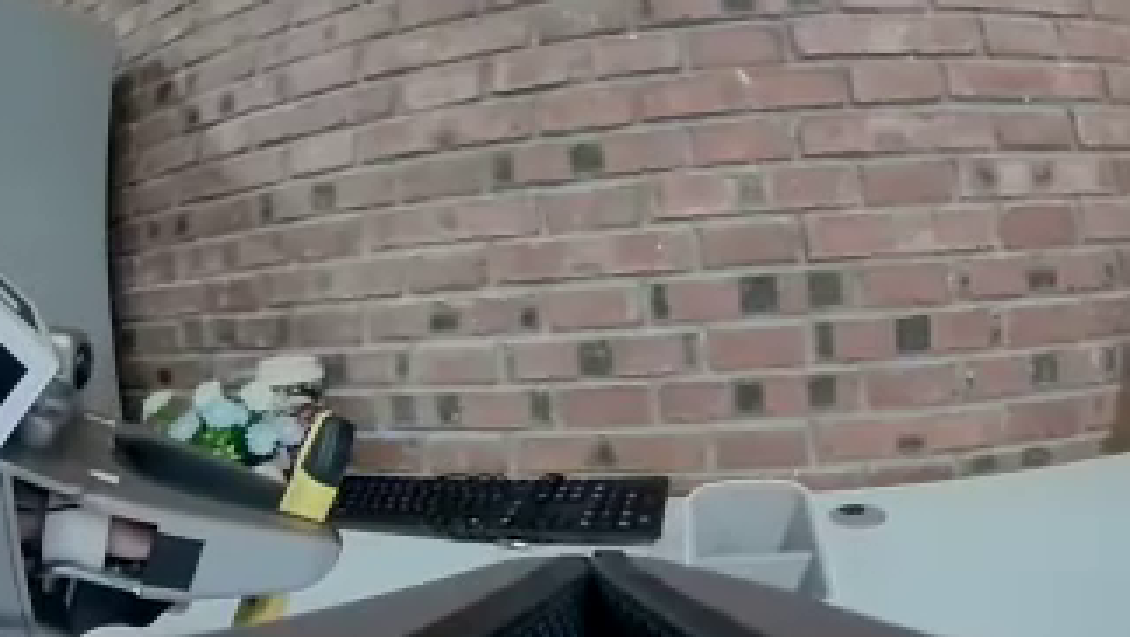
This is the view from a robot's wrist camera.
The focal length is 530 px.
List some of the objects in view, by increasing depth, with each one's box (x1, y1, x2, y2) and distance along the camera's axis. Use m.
white plastic container: [682, 480, 829, 602], 0.388 m
flower bouquet: [140, 374, 315, 476], 0.519 m
black keyboard: [332, 476, 668, 546], 0.519 m

